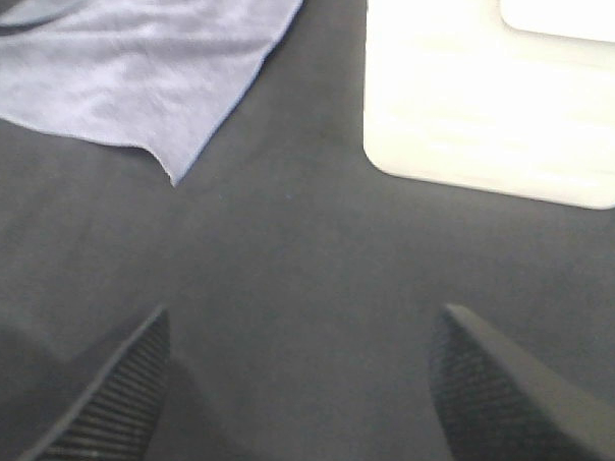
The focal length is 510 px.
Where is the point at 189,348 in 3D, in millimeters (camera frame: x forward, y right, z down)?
(357, -82, 82)

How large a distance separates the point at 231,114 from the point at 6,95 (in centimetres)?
21.6

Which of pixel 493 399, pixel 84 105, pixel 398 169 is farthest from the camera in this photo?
pixel 84 105

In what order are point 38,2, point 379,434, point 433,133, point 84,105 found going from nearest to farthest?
point 379,434 < point 433,133 < point 84,105 < point 38,2

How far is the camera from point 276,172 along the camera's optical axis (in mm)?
432

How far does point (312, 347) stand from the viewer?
1.170ft

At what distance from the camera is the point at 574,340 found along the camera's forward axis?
1.179 ft

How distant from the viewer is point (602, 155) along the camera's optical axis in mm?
353

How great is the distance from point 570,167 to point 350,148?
0.560 ft

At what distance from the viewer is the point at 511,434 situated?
0.09 meters

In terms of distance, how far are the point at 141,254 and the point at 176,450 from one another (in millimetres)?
144

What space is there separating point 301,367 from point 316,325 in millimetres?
31

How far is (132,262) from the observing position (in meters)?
0.39

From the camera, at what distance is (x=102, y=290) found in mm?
379

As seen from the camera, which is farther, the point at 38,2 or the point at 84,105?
the point at 38,2

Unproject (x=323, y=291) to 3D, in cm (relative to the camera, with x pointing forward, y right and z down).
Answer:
(37.8, 1.2, 4.5)

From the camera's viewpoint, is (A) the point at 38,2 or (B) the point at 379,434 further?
(A) the point at 38,2

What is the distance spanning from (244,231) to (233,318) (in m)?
0.07

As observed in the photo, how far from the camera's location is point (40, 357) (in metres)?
0.35

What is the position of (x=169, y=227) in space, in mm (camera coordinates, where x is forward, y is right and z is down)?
(406, -110, -3)

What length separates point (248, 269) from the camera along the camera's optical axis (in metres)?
0.39

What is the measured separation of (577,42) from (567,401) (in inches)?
10.05
